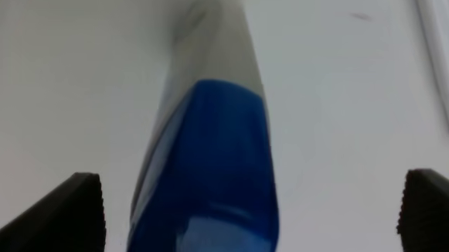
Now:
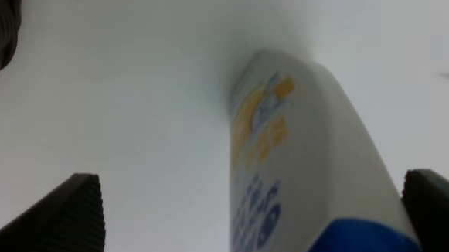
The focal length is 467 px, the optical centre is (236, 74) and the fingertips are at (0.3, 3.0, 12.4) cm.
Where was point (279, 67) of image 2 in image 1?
[205, 8]
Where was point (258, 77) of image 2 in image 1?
[192, 18]
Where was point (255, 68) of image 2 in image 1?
[192, 12]
